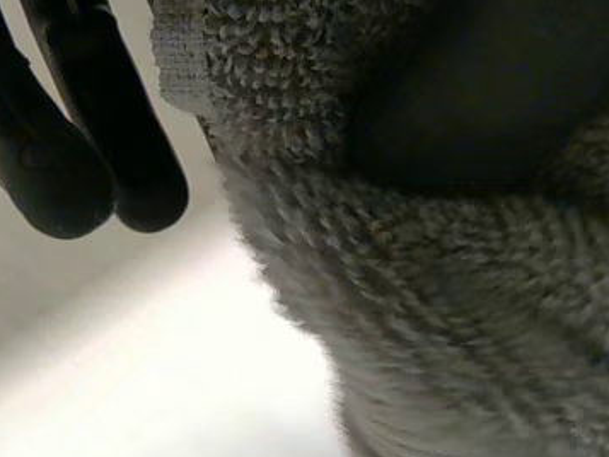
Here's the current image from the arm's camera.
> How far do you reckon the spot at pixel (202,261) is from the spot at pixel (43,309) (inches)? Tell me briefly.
roughly 5.8 inches
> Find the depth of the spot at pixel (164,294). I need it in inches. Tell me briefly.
Around 22.7 inches.
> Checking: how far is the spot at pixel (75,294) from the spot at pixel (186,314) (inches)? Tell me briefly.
Looks like 4.9 inches.
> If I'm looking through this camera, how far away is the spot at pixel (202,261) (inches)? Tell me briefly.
The camera is 23.7 inches from the spot at pixel (202,261).
